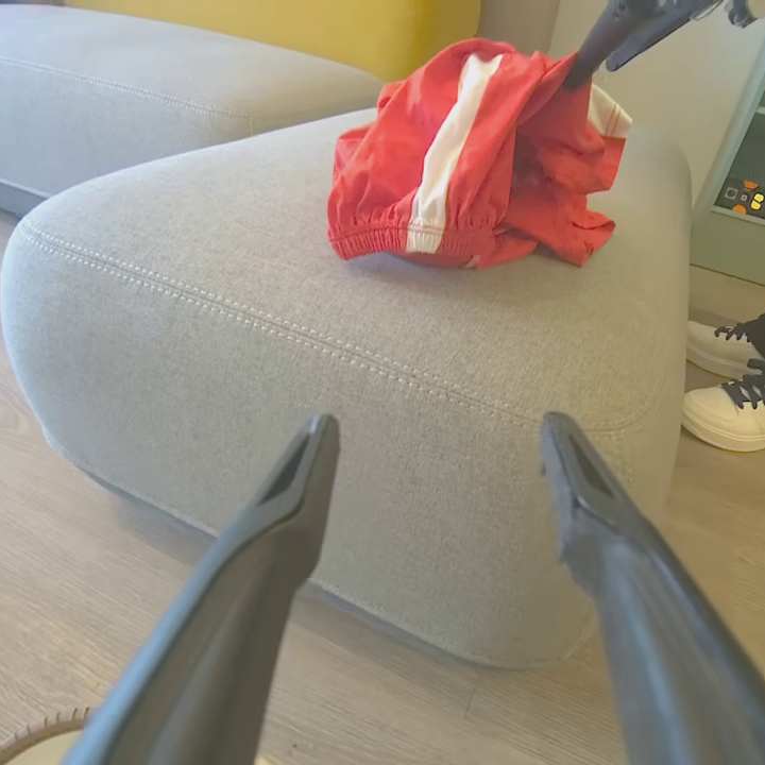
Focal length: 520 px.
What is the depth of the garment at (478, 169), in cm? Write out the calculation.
True size: about 15.2 cm
Edges: (471, 266), (489, 40)
Size in pixels = sqrt((489 - 471)^2 + (266 - 40)^2) = 227 px
Distance = focal length * true size / size in pixels = 520 * 15.2 / 227 = 34.8 cm
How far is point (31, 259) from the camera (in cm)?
39.2
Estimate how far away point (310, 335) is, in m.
0.33
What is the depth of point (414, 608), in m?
0.39
